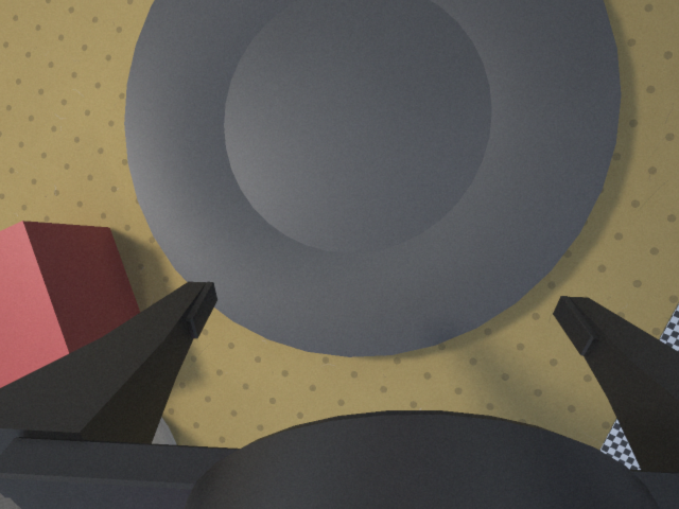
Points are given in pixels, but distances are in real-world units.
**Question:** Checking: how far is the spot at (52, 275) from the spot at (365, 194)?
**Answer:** 6 in

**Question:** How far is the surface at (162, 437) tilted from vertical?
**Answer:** 0°

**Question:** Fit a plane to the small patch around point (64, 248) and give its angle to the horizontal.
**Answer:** 90°

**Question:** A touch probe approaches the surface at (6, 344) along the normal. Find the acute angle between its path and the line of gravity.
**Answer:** 0°

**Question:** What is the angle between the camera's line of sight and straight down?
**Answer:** 8°

